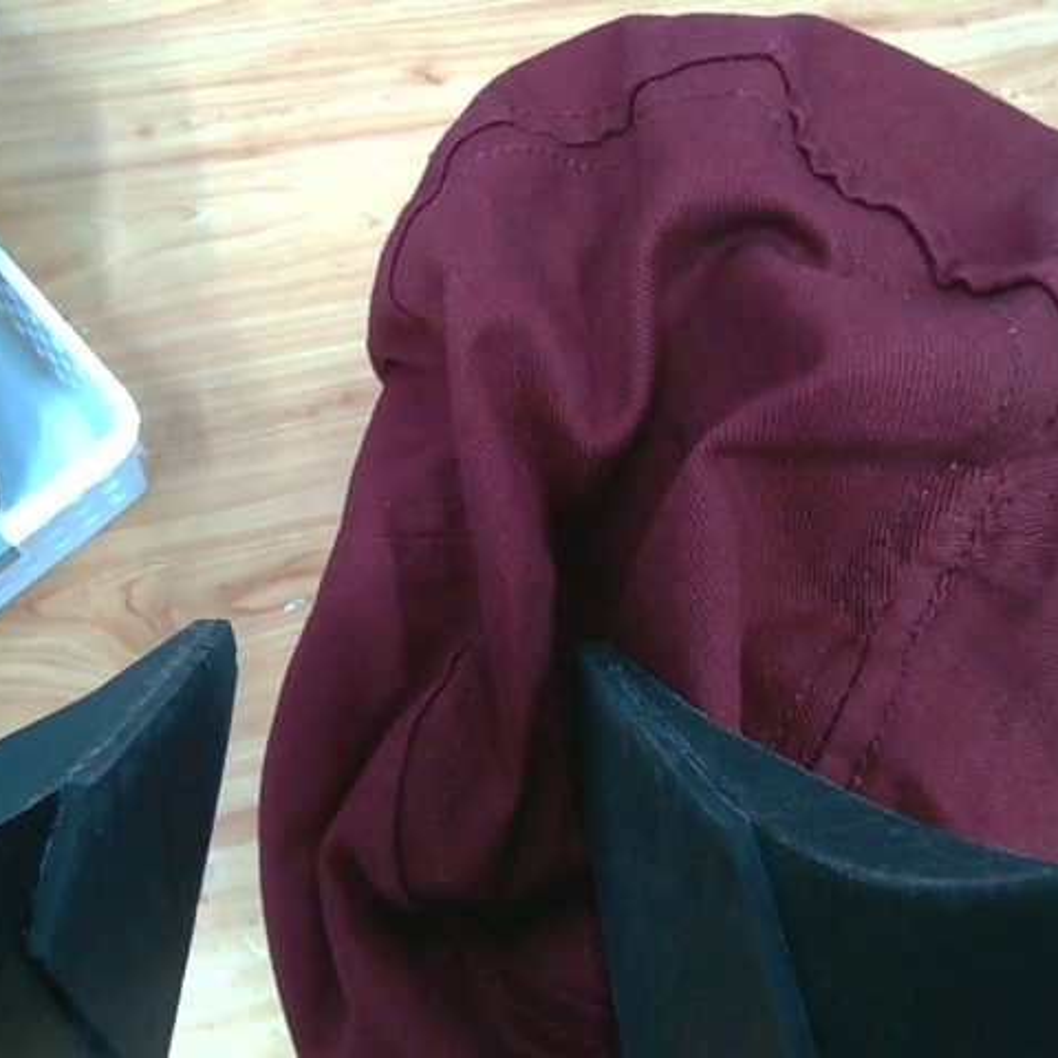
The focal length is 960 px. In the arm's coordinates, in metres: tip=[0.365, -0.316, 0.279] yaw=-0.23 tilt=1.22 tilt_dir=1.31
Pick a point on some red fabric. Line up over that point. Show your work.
Red fabric: pixel (834, 430)
Going straight down, the gripper lands at: (402, 656)
Error right in the picture ≈ 0.051 m
Error up in the picture ≈ 0.021 m
Picture right, in the arm's axes = (cos(yaw), sin(yaw)) = (cos(-0.23), sin(-0.23)) = (0.974, -0.228)
Picture up, in the arm's axes = (-sin(yaw), cos(yaw)) = (0.228, 0.974)
Move = error right × picture right + error up × picture up = 0.051 × (0.974, -0.228) + 0.021 × (0.228, 0.974) = (0.054, 0.009) m
Target = tip + move = (0.365, -0.316) + (0.054, 0.009) = (0.419, -0.307) m
Distance to move = √(0.054² + 0.009²) = 0.055 m
Lined up before moving (within 0.02 m)? 0.055 ≥ 0.02, so no
